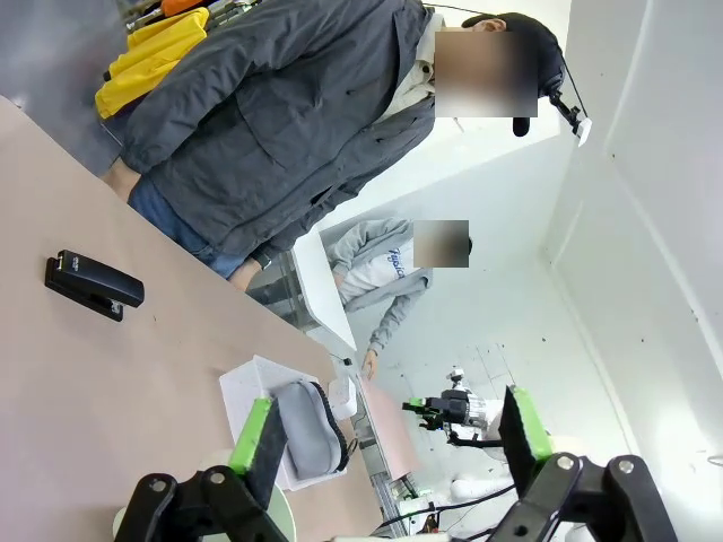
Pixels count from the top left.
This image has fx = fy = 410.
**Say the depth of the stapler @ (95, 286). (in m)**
around 0.357 m

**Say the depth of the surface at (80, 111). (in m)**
around 1.569 m

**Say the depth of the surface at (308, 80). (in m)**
around 0.631 m

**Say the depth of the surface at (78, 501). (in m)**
around 0.258 m

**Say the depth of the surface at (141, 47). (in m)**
around 1.577 m

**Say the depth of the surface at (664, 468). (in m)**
around 2.211 m

